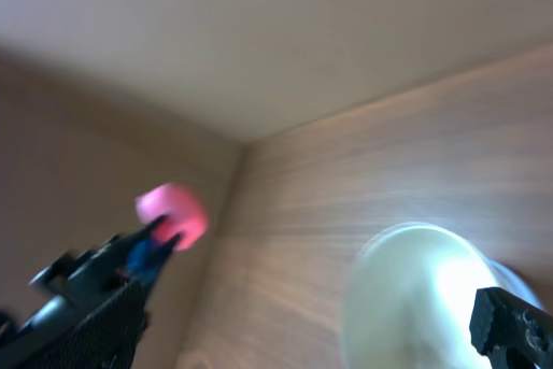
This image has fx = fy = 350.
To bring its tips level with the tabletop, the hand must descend 30.2 cm.
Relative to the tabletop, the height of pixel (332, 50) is 13.0 cm.
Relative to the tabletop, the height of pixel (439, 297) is 4.1 cm.
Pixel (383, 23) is 12.7 cm above the tabletop.
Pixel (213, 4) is 29.7 cm above the tabletop.
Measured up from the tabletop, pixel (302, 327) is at 0.0 cm.
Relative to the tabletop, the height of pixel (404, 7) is 13.2 cm.
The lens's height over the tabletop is 36.3 cm.
